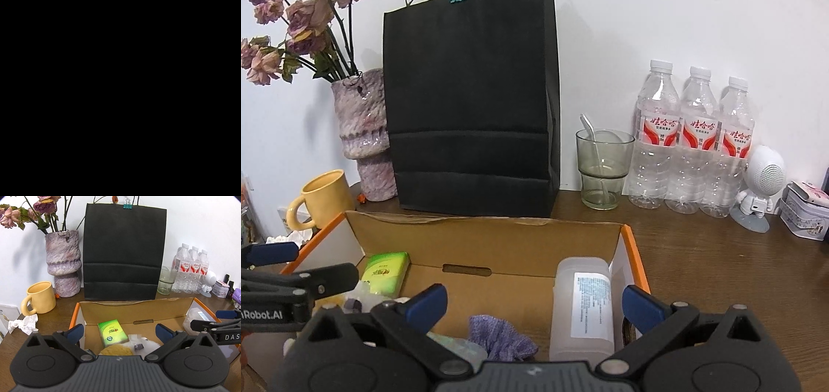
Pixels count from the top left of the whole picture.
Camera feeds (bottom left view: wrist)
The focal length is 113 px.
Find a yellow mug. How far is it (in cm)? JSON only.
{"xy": [40, 298], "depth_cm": 27.1}
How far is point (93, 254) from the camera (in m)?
0.318
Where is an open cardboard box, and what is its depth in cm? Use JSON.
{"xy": [135, 312], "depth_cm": 27.5}
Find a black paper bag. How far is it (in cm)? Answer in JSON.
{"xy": [123, 255], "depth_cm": 32.6}
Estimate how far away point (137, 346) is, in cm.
16.0
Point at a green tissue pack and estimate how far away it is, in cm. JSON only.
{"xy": [113, 332], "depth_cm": 23.3}
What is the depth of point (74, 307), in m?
0.342
